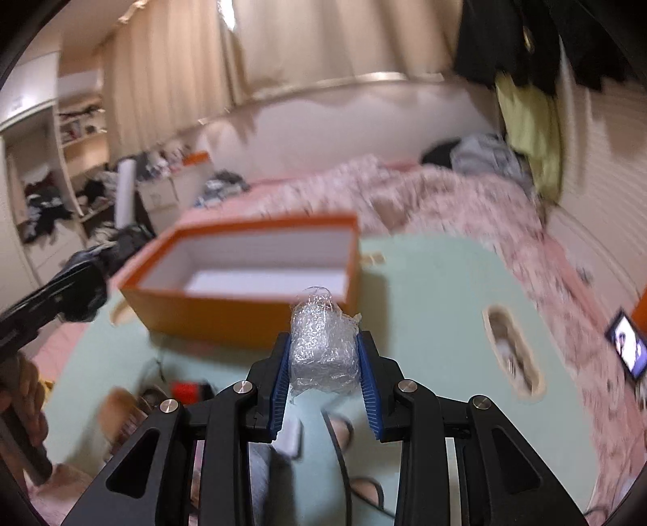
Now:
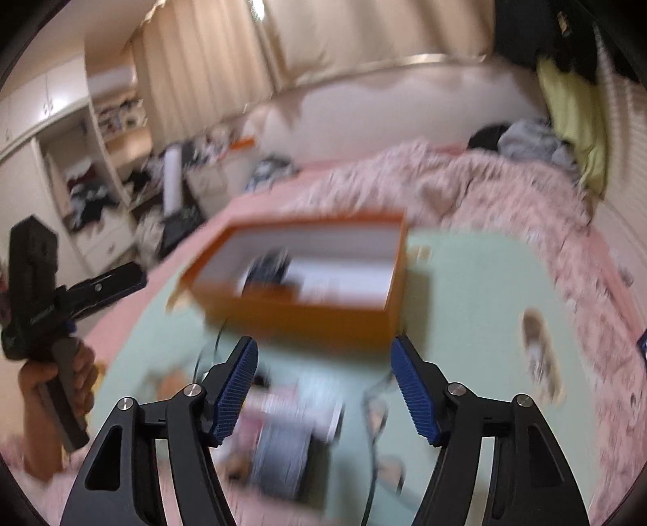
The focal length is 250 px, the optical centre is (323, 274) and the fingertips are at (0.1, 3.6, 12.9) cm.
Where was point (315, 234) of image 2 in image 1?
[266, 237]
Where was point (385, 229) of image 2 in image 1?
[336, 230]
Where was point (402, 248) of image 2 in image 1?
[355, 249]
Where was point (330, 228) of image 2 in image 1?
[281, 231]
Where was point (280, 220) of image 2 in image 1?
[230, 223]
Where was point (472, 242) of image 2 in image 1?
[426, 246]
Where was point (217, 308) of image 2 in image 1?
[162, 319]
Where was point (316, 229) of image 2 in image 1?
[266, 232]
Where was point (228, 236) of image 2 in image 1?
[175, 241]
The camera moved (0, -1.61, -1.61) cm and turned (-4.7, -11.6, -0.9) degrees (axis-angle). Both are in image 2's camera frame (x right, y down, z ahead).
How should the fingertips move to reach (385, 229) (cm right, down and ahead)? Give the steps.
In image 1: (336, 230)
Lens distortion: too large to triangulate
Estimated depth: about 25.5 cm
Right of the camera: about 6.5 cm
Down from the camera: about -4.8 cm
Offset = (right, down, depth) - fingertips = (6.5, -4.8, 25.5) - (0.1, 3.6, 12.9) = (6.4, -8.4, 12.6) cm
If I closed now, would that point be between the fingertips? no
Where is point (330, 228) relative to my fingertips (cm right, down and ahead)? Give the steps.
In image 1: (281, 231)
Lens distortion: small
Corrected for the turn = (281, 231) rotated by (4.7, 11.6, 0.9) degrees = (333, 210)
Shift in y = 210 - 228 = -18 px
Pixels from centre = 210 - 274 = -64 px
Depth = (focal length * move down - pixels from centre * move ahead) / shift = (250 * (-1.61) - (-64) * (-1.61)) / (-18) = (-402.5 - 103.04) / (-18) = -505.54 / (-18) = 28.1 cm
Right of the camera = (x - centre x) * depth / focal length = (330 - 323) * 28.1 / 250 = 0.8 cm
Down from the camera = (y - centre y) * depth / focal length = (228 - 274) * 28.1 / 250 = -5.2 cm
Offset = (right, down, depth) - fingertips = (0.8, -5.2, 28.1) - (0.1, 3.6, 12.9) = (0.7, -8.8, 15.2) cm
If I closed now, would that point be between the fingertips? no
